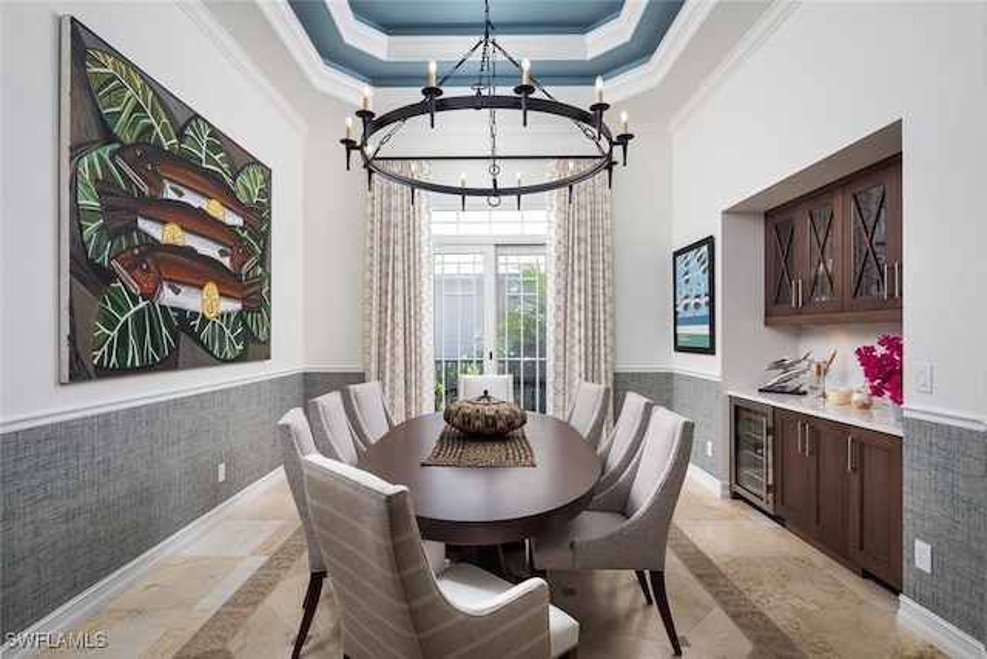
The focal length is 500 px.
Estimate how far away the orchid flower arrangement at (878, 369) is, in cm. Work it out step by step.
Edges: (895, 335), (895, 404)
True size ≈ 35.8 cm
Apparent size = 404 − 335 = 69 px
Depth = focal length × true size / apparent size = 500 × 35.8 / 69 = 259.4 cm
